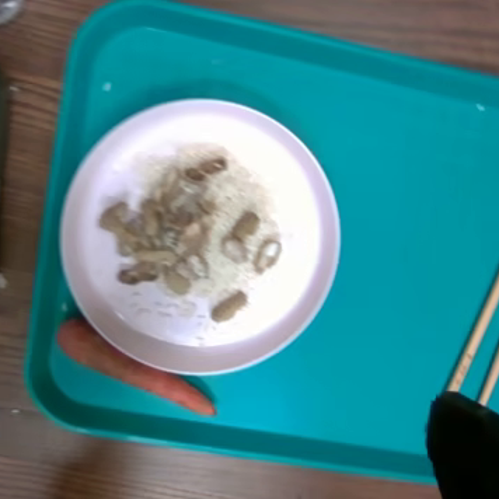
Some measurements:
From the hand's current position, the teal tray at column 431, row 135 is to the right.
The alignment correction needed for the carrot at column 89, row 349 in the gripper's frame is 82 millimeters to the left and 122 millimeters down.
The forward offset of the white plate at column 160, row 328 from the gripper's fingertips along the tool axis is 198 millimeters.
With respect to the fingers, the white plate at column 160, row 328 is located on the left.
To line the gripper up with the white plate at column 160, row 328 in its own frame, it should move 37 millimeters to the left and 124 millimeters down.
